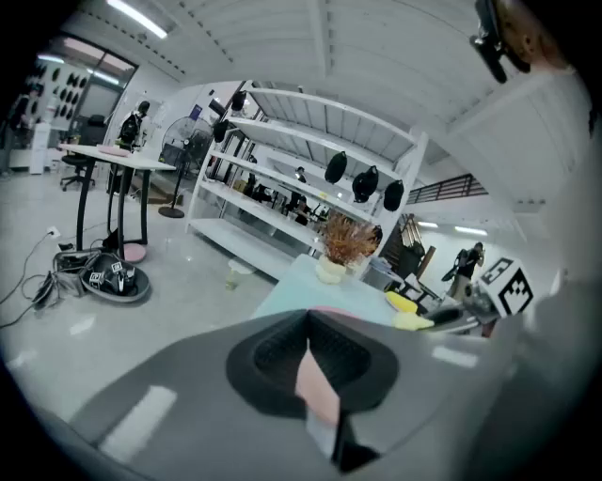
how far away is pixel 410,217 from the camera in this shot
A rough figure will do.

4.6m

Looking at this photo, would you say pixel 177,225 is nearer to the camera than pixel 262,123?

no

What distance is pixel 338,164 from the camera at? A rough figure will do.

1.0m

Measure the straight-line distance from pixel 262,123 to pixel 414,255. A rough figure will do.

2.3m

Tell me if pixel 414,255 is farther away than pixel 197,285.

yes

Tell me how far into the scene pixel 240,228 sits, measured from the camera. A rough figure will do.

2.0m

Please estimate how far pixel 177,225 lies from pixel 240,228. A rough figure will do.

0.9m

